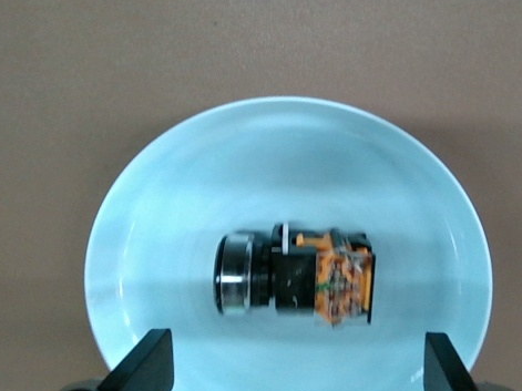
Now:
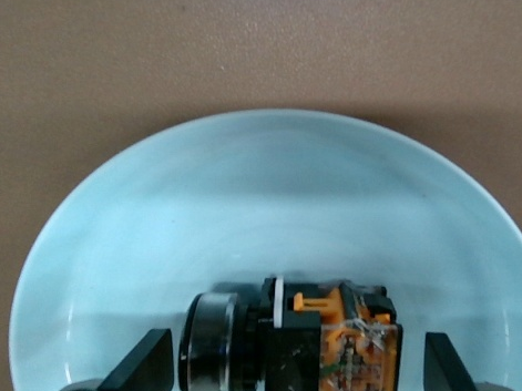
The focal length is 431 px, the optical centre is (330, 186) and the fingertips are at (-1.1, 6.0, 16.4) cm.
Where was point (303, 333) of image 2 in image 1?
[304, 258]
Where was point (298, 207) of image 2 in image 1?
[301, 176]
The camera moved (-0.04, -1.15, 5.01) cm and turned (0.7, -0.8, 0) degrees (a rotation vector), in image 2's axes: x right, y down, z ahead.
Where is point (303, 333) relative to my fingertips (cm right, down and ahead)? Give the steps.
In image 1: (304, 258)
Lens distortion: small
Corrected for the turn = (304, 258) rotated by (-0.7, 0.8, 0) degrees = (310, 263)
Disparity in y = 263 - 333 = -70 px
Pixels from centre = 263 - 186 = 77 px
Depth = (focal length × move down - pixels from centre × move ahead) / disparity = (431 × (-1.15) - 77 × 5.01) / (-70) = (-495.65 - 385.77) / (-70) = -881.42 / (-70) = 12.6 cm
Right of the camera = (x - centre x) × depth / focal length = (303 - 330) × 12.6 / 431 = -0.8 cm
Down from the camera = (y - centre y) × depth / focal length = (333 - 186) × 12.6 / 431 = 4.3 cm
Offset = (right, down, depth) - fingertips = (-0.8, 4.3, 12.6) - (-1.1, 6.0, 16.4) = (0.3, -1.7, -3.8) cm
Would the fingertips close on that exact spot? no
